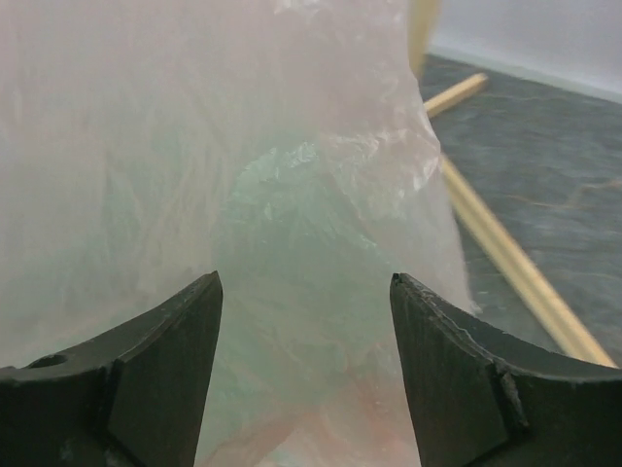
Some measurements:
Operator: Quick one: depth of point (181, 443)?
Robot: 0.101 metres
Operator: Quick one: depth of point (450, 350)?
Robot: 0.087 metres
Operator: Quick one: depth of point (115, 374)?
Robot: 0.068 metres
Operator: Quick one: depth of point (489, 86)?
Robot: 0.568 metres
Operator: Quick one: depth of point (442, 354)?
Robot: 0.092 metres
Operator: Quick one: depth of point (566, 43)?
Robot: 0.536 metres
